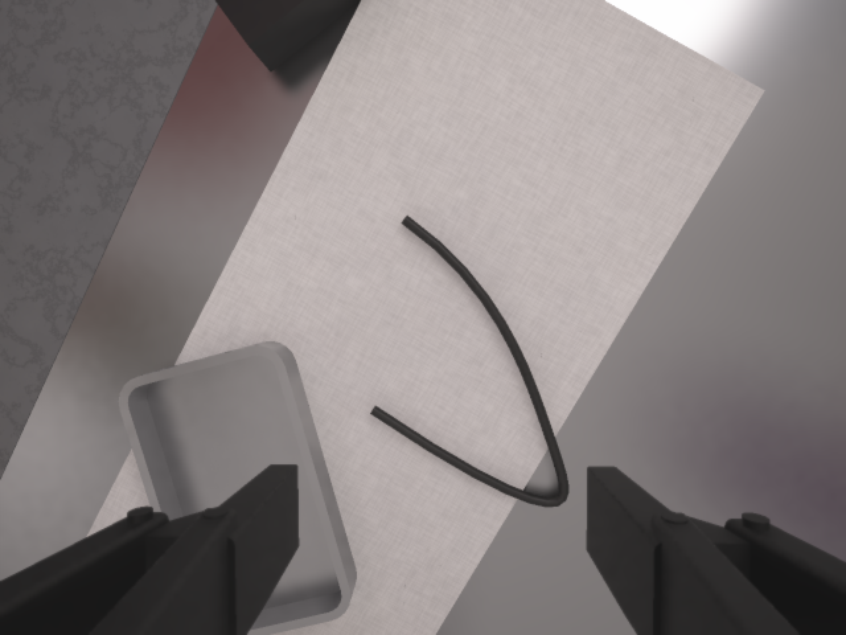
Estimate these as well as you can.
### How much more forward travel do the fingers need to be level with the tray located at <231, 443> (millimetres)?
It's 197 millimetres.

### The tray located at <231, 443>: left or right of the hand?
Left, no doubt.

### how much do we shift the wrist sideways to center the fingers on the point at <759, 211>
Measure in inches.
It comes to 8.0 inches to the right.

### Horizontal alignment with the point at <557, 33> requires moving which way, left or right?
Looks like right.

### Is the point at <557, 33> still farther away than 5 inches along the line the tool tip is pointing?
yes

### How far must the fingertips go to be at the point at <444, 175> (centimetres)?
23.5 centimetres.

